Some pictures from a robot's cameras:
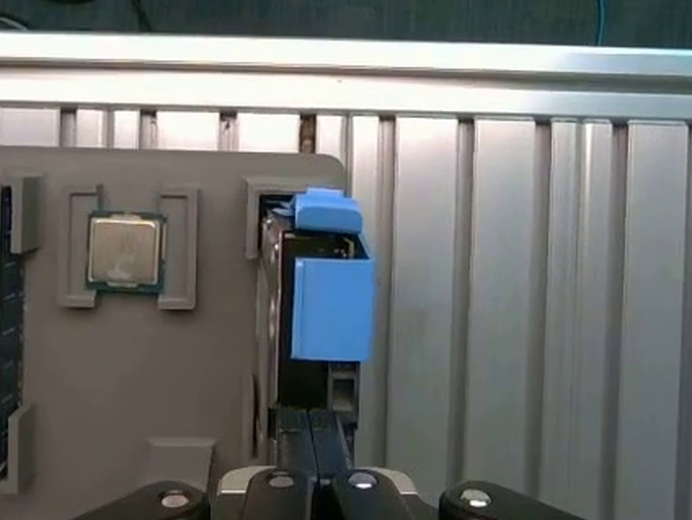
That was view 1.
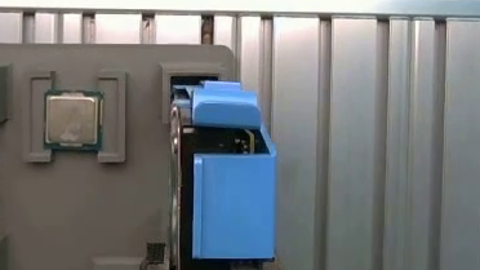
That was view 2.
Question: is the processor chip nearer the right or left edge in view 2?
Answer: left

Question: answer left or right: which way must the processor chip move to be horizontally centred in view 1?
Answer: right

